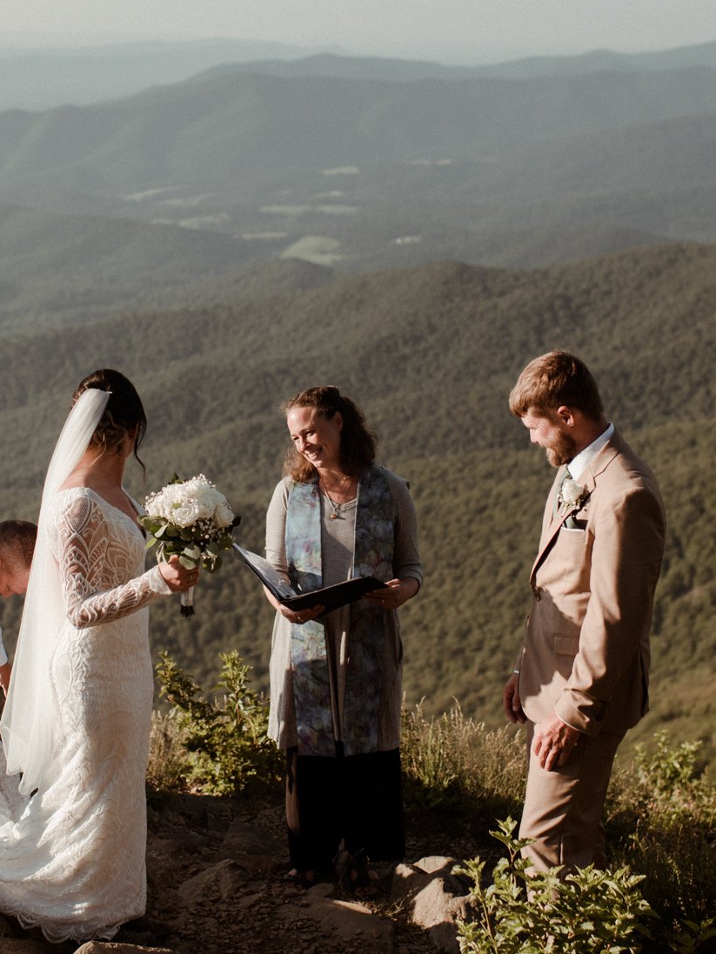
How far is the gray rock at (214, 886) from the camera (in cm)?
494.5
